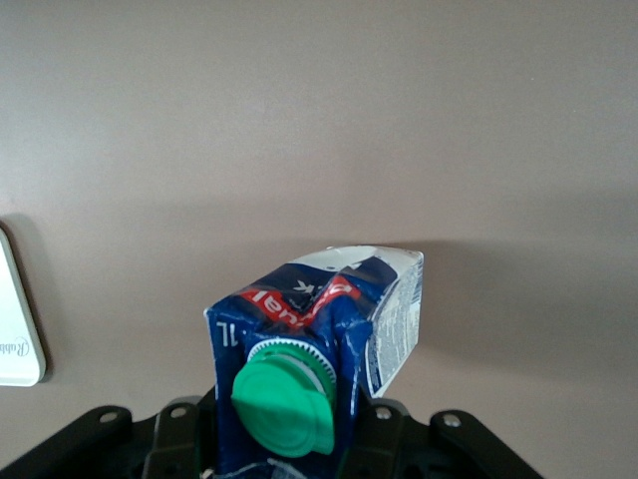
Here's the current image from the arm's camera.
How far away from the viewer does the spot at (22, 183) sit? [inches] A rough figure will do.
about 17 inches
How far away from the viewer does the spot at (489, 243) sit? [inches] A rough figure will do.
about 11 inches
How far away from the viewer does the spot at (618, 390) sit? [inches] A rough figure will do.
about 11 inches
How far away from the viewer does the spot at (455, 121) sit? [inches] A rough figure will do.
about 11 inches
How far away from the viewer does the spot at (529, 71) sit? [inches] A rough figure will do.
about 10 inches
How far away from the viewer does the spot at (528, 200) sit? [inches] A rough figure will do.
about 11 inches
